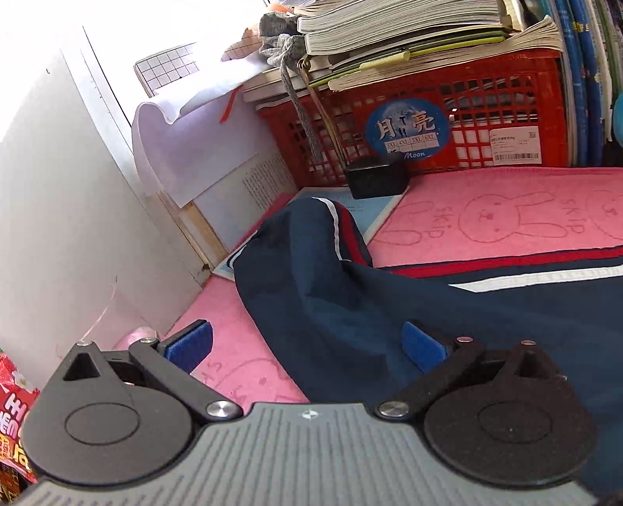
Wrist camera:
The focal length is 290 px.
Question: How far does the camera sit from pixel (465, 59), in cm?
Answer: 16.0 centimeters

Question: How much farther from the camera is pixel (294, 92) than pixel (540, 282), in cm?
Answer: 15.3 centimeters

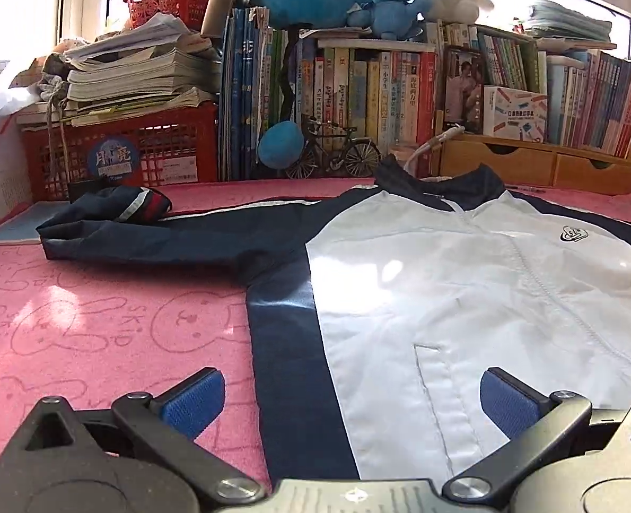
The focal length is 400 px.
Question: How far does the camera sit from pixel (215, 443), in cm?
Answer: 17.9 centimeters

Question: How much farther from the camera is pixel (291, 215) than pixel (629, 343), in cm?
Answer: 23.5 centimeters

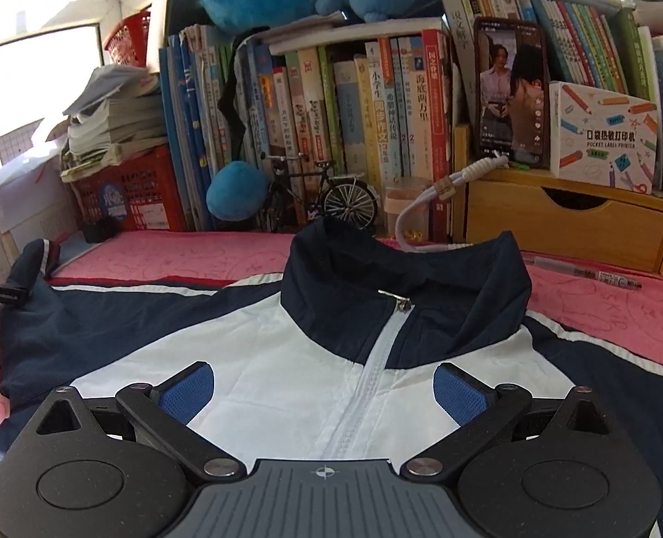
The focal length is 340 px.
Question: How far does the camera sit from pixel (219, 190), in cm?
Answer: 39.3 centimeters

Question: How much farther from the camera is pixel (119, 34) than pixel (119, 305), in cm?
Answer: 6.7 centimeters

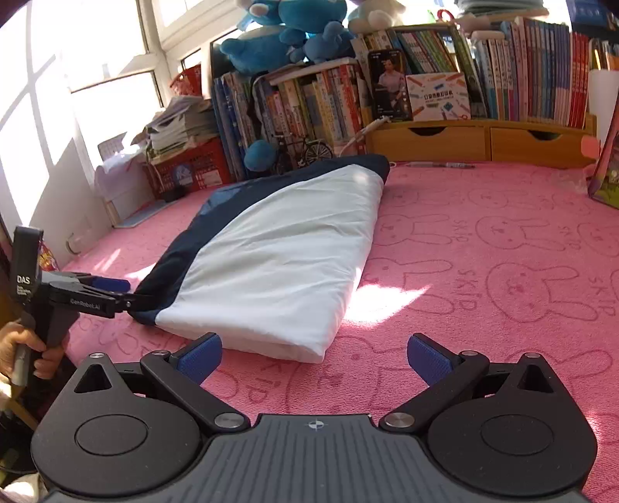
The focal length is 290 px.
Question: How far does the camera sit from pixel (563, 229), in cm?
Answer: 24.7 centimeters

Question: How much farther from the camera is pixel (421, 198) than pixel (423, 236), in cm?
Answer: 8.9 centimeters

